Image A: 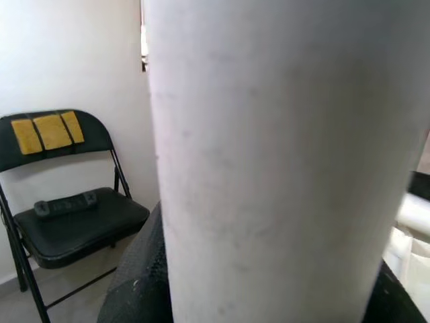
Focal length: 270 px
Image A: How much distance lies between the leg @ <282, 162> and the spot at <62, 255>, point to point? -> 0.908 m
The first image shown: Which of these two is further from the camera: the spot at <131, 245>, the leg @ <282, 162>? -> the spot at <131, 245>
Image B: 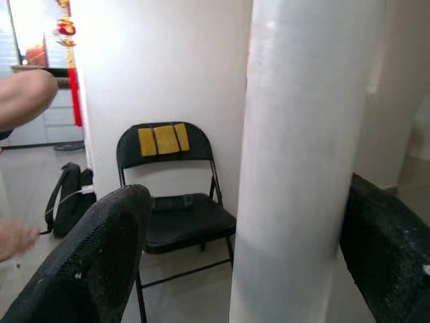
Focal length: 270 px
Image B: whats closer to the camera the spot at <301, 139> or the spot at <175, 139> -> the spot at <301, 139>
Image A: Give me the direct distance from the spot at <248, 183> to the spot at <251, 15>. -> 0.030 m
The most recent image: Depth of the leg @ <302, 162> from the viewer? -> 0.069 m
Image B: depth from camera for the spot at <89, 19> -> 0.951 m
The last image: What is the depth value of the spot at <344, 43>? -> 0.062 m
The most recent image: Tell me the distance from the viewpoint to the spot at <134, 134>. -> 1.086 m
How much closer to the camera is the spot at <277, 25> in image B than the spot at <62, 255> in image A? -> 0.717 m
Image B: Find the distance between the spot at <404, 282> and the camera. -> 0.061 m
